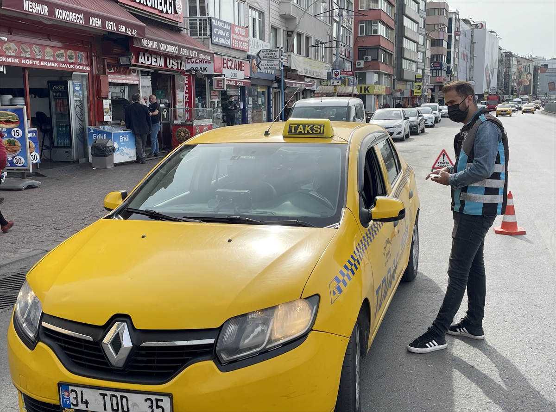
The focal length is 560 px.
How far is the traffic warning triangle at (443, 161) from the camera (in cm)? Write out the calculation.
Endpoints: (432, 165), (453, 165)
True size ≈ 26.3 cm
Size in pixels = 453 - 432 = 21 px
Distance from the camera = focal length * true size / size in pixels = 560 * 26.3 / 21 = 701.3 cm
